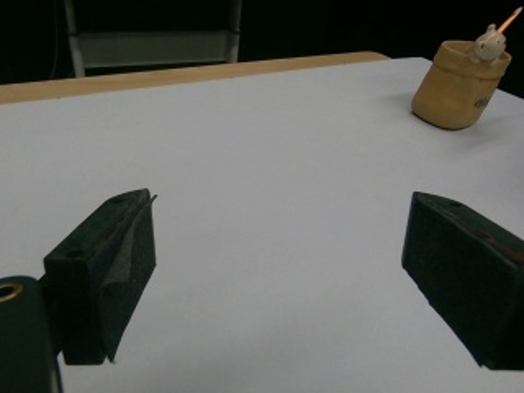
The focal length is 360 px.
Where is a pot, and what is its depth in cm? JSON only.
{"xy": [460, 84], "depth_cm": 37.2}
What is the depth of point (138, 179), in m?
0.27
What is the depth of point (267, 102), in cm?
40.9
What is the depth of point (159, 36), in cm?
166.3
